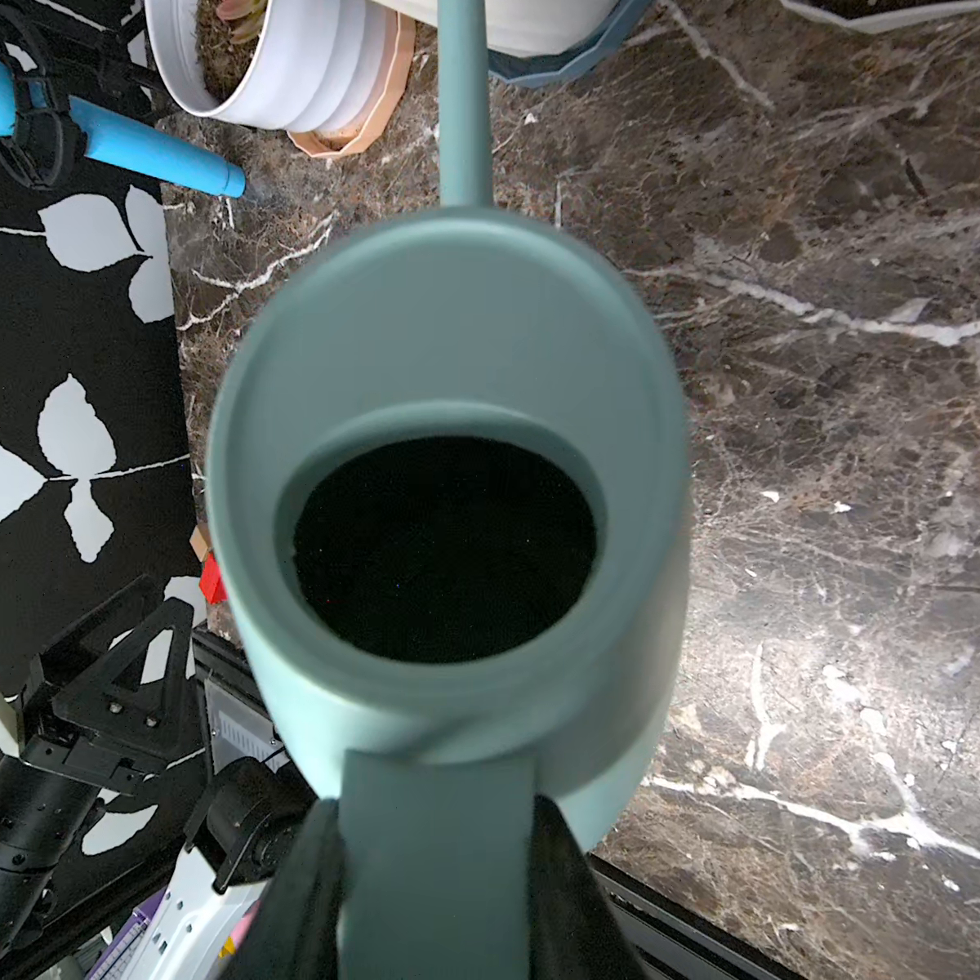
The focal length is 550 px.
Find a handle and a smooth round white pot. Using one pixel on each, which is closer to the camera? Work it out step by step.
Handle: at (447, 910), depth ~ 7.0 cm
Smooth round white pot: at (322, 38), depth ~ 31.3 cm
Depths: 7.0 < 31.3
Closer: handle
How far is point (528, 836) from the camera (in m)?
0.074
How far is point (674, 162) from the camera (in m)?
0.281
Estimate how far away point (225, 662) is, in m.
0.689
